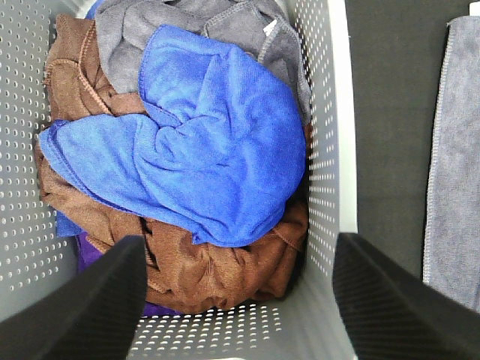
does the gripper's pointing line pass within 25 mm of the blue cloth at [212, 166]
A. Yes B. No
B. No

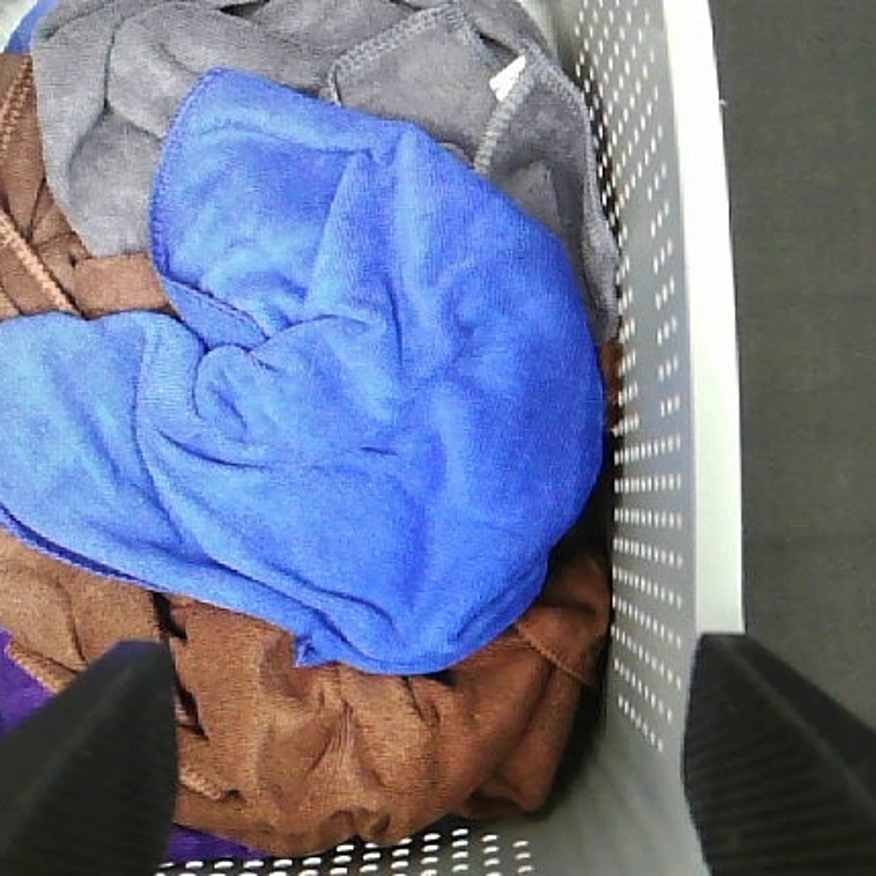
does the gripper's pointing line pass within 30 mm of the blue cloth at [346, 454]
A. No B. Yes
A. No

